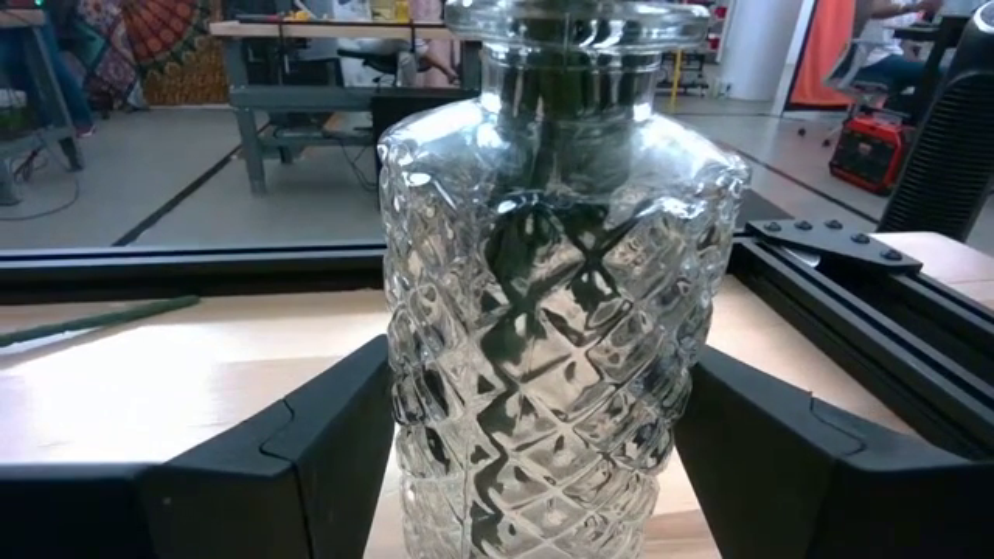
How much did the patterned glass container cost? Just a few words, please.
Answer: Can't tell from the photo.
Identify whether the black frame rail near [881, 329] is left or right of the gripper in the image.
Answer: right
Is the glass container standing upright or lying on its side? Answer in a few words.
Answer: It's upright.
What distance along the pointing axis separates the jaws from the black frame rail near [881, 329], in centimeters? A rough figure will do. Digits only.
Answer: 9
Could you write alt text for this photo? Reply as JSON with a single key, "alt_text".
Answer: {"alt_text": "A clear glass vessel with a diamond pattern between two black gripper fingers, with a wooden tabletop and a workshop-like room behind it."}
